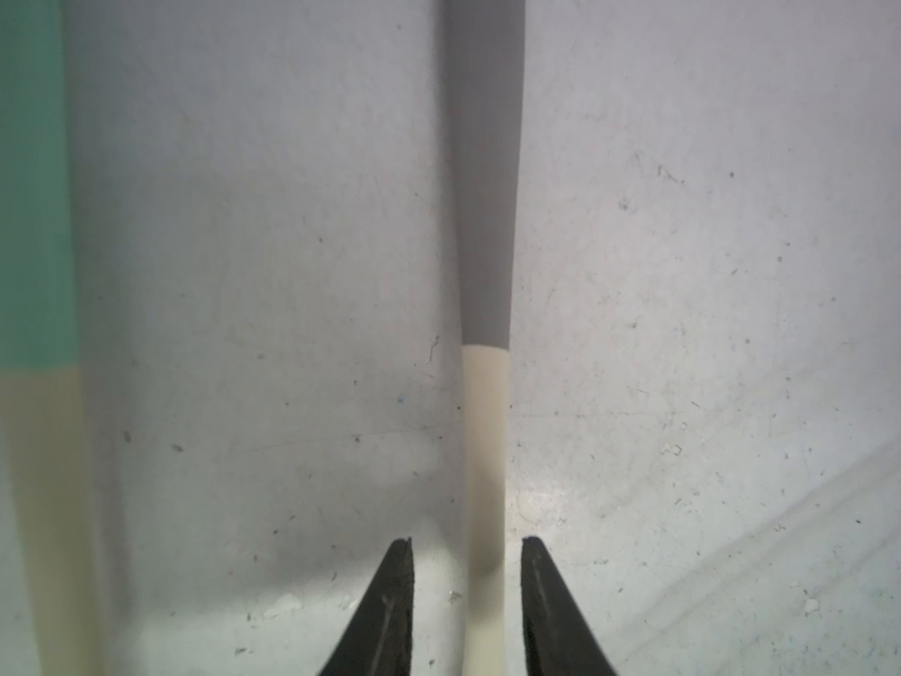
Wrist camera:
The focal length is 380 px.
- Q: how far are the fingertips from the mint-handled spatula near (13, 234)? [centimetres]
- 11.2 cm in a straight line.
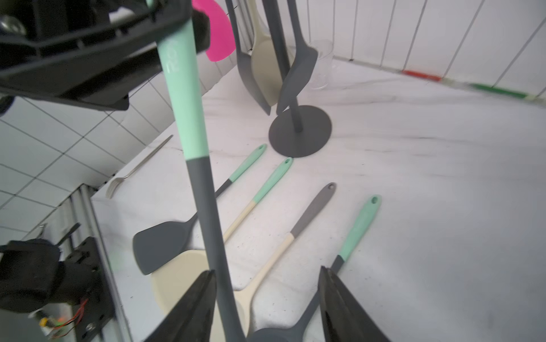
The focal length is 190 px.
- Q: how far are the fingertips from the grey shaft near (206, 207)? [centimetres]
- 4.6 cm in a straight line.
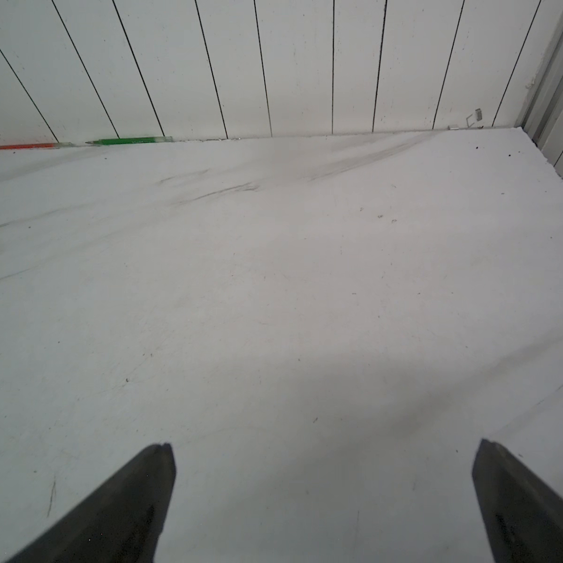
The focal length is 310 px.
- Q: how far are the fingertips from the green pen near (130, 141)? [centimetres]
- 43.1 cm in a straight line.
